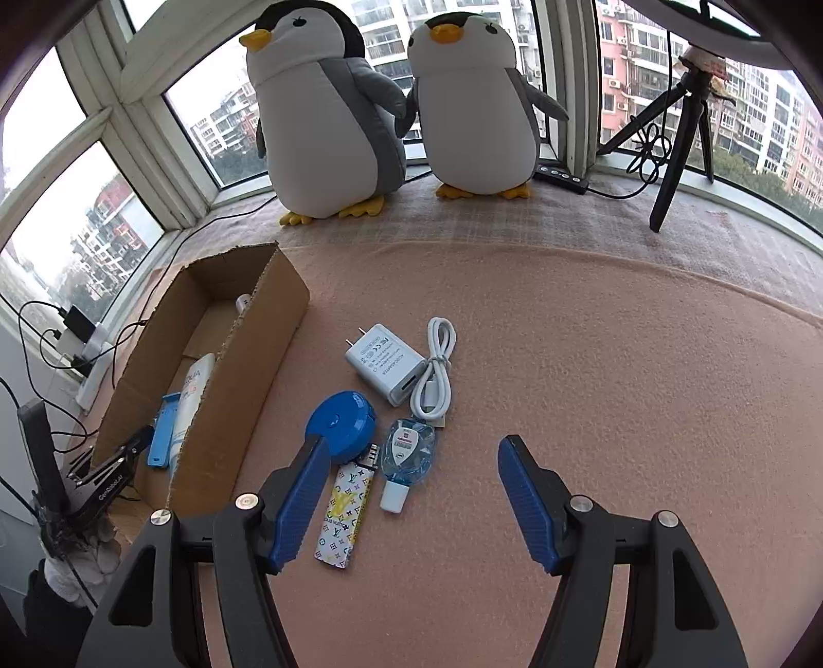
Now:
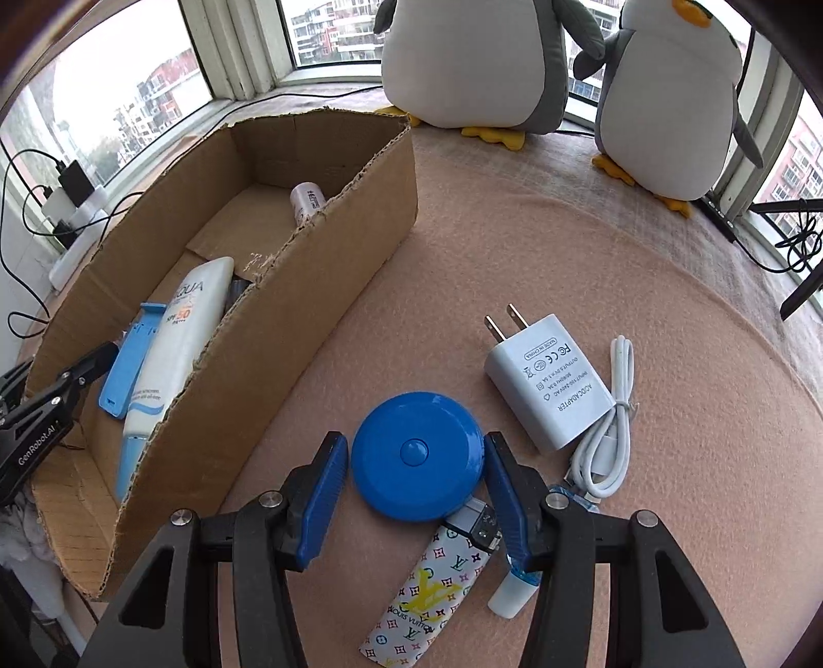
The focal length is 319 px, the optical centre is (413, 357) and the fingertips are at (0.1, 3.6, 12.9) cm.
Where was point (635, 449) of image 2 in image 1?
[468, 386]
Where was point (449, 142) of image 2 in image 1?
[332, 227]
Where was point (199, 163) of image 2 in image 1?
[175, 299]
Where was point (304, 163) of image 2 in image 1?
[238, 281]
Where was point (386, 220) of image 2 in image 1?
[284, 306]
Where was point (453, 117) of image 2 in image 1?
[330, 207]
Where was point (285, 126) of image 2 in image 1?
[219, 262]
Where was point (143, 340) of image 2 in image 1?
[170, 417]
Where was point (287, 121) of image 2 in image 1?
[219, 259]
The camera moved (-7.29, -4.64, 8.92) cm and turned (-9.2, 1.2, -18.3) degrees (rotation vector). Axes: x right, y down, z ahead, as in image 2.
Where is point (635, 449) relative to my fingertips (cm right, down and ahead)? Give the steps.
In image 1: (468, 386)
Lens distortion: too large to triangulate
Depth ≈ 11.6 cm
Right of the camera ≈ 10.2 cm
Down from the camera ≈ 4.3 cm
From the fingertips = (right, down, depth) − fingertips = (10.2, 4.3, 11.6) − (0.1, 3.6, 12.9) = (10.1, 0.7, -1.3) cm
Would the fingertips close on that exact spot? no
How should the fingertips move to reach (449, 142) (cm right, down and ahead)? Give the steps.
In image 1: (332, 227)
Lens distortion: too large to triangulate
Depth ≈ 22.4 cm
Right of the camera ≈ 3.1 cm
Down from the camera ≈ -18.3 cm
From the fingertips = (right, down, depth) − fingertips = (3.1, -18.3, 22.4) − (0.1, 3.6, 12.9) = (3.0, -21.9, 9.5) cm
Would the fingertips close on that exact spot? no
